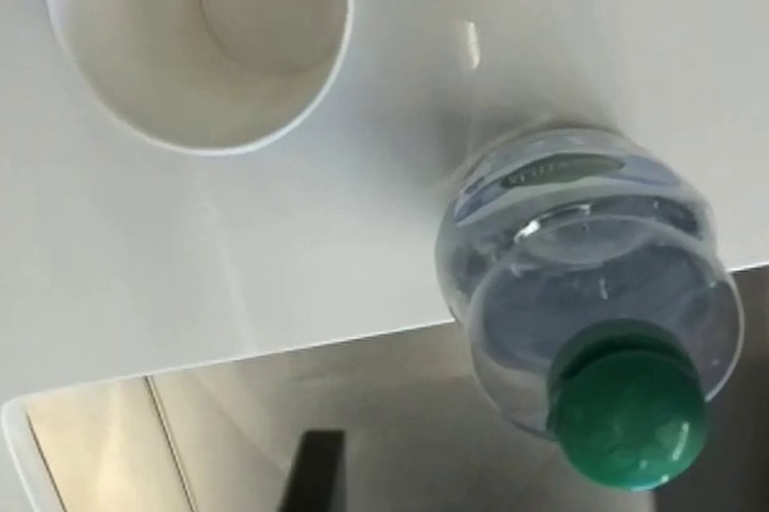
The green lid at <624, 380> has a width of 30 millimetres.
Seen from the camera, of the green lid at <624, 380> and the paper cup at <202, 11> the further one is the paper cup.
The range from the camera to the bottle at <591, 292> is 207 millimetres.
